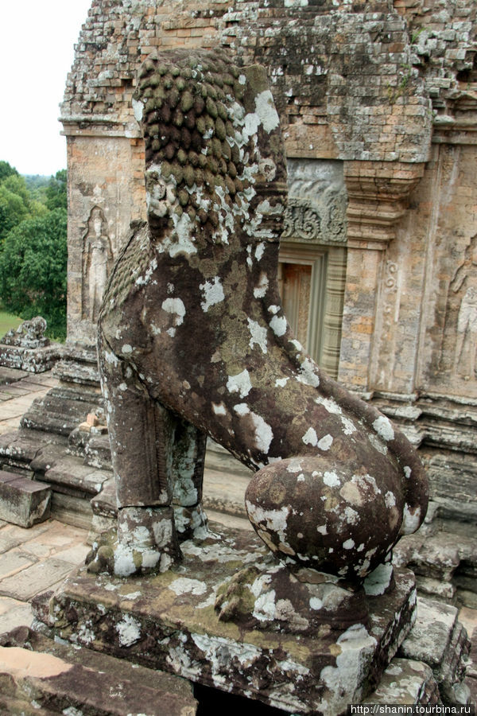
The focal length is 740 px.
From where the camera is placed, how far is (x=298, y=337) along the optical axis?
6621 millimetres

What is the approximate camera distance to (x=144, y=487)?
3088 millimetres

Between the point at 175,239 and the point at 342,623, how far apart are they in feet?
5.04

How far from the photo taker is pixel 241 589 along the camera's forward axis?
2.85 meters

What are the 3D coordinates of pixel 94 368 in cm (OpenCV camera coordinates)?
(-143, 11, 733)

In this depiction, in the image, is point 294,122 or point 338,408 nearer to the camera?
point 338,408

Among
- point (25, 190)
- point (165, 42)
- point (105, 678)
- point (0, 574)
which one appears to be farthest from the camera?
point (25, 190)

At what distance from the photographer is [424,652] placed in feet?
10.2

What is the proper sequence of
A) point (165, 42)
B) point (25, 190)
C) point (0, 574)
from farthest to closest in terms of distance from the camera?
point (25, 190) > point (165, 42) > point (0, 574)

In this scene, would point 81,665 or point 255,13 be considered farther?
point 255,13

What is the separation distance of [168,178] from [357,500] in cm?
133

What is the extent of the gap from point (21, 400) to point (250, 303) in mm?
6797

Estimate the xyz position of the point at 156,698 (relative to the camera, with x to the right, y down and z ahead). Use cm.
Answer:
(-30, 126, 273)

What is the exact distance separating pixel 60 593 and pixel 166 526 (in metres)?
0.51

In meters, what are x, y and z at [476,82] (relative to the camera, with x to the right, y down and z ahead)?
(1.77, -2.05, 5.51)

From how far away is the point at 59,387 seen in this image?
753cm

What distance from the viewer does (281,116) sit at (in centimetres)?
597

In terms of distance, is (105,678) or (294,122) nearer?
(105,678)

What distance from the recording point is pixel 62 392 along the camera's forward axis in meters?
7.37

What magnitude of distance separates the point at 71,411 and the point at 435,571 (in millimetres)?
3709

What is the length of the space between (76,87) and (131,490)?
5214 millimetres

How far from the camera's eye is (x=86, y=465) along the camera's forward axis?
6457mm

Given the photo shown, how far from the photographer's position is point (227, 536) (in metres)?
3.58
